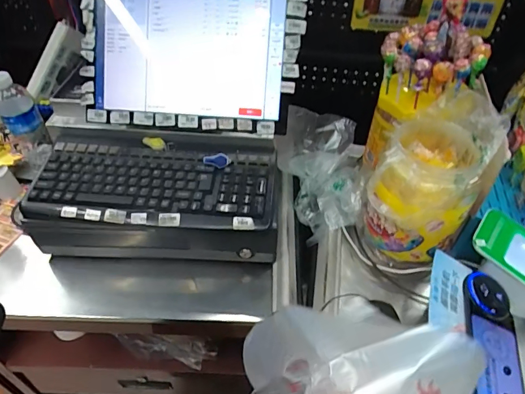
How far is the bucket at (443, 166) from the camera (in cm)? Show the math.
Endpoints: (476, 90), (379, 261)
True size ≈ 30.6 cm
Apparent size = √((476 - 379)² + (261 - 90)²) = 197 px
Focal length ≈ 400 px
Distance = focal length · true size / apparent size = 400 · 30.6 / 197 = 62.1 cm
